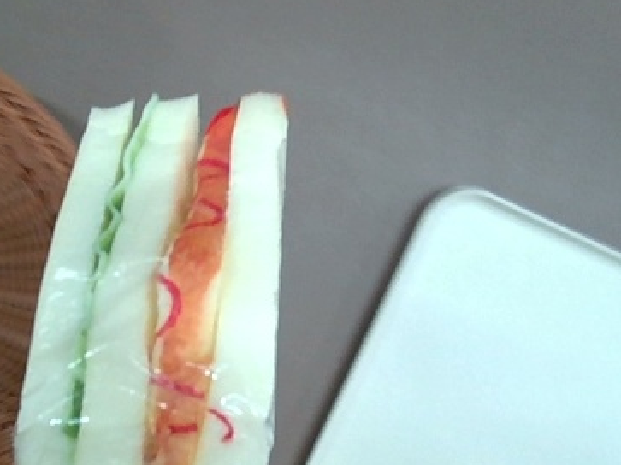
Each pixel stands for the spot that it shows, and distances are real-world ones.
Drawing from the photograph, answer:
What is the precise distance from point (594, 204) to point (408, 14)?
179mm

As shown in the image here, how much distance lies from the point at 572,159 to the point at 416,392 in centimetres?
18.7

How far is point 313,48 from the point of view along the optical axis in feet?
1.44

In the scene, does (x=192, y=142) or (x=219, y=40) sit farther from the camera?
(x=219, y=40)

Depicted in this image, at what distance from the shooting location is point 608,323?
0.48 m

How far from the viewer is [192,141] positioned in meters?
0.16

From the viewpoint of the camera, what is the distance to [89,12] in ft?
1.36

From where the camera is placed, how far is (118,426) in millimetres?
107

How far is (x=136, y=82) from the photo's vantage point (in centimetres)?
42.1

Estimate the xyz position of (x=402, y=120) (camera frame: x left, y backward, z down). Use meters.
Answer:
(-0.058, -0.450, -0.072)

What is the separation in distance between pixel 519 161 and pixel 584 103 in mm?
56

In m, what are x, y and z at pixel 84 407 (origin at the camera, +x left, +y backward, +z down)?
(0.039, -0.110, 0.030)

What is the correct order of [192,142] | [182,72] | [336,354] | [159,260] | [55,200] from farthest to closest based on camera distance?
[336,354] → [182,72] → [55,200] → [192,142] → [159,260]

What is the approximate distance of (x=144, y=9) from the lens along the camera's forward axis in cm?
41.9

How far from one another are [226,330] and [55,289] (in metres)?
0.04

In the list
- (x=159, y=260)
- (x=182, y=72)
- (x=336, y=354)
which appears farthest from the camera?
(x=336, y=354)

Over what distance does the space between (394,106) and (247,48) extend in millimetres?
102

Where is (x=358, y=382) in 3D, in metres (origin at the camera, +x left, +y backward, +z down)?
(-0.032, -0.457, 0.103)

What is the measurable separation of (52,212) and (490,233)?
288mm

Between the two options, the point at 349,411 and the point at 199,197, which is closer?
the point at 199,197

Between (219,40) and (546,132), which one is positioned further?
(546,132)

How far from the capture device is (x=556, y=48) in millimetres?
463

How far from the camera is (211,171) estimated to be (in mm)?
148
